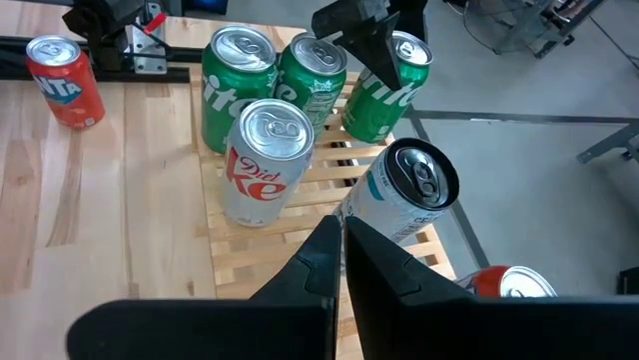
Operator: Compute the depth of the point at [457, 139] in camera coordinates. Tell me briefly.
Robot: Somewhere near 208.1cm.
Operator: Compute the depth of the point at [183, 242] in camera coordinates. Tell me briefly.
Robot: Somewhere near 45.2cm.
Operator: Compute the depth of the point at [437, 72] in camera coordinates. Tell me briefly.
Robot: Somewhere near 241.5cm.
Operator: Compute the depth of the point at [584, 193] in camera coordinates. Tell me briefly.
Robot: Somewhere near 218.6cm.
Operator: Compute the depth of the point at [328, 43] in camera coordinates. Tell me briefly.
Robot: Somewhere near 30.0cm.
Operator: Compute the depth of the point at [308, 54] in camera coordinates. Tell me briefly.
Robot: Somewhere near 28.5cm.
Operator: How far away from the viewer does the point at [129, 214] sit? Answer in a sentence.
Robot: Its depth is about 44.8cm.
